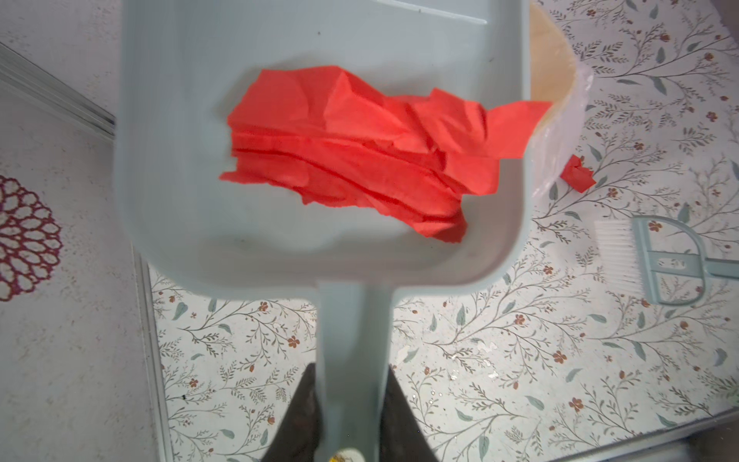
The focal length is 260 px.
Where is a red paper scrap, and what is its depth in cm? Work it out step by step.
Position in the image: (347, 145)
Endpoints: (230, 126), (498, 172)
Apparent span = sqrt((498 - 230)^2 + (172 - 126)^2) = 272 px
Real span ≈ 9.9 cm
Distance = focal length * real span / apparent span = 260 * 9.9 / 272 = 9.5 cm
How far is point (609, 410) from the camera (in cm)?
38.0
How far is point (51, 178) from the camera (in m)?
0.42
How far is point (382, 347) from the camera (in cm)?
7.4
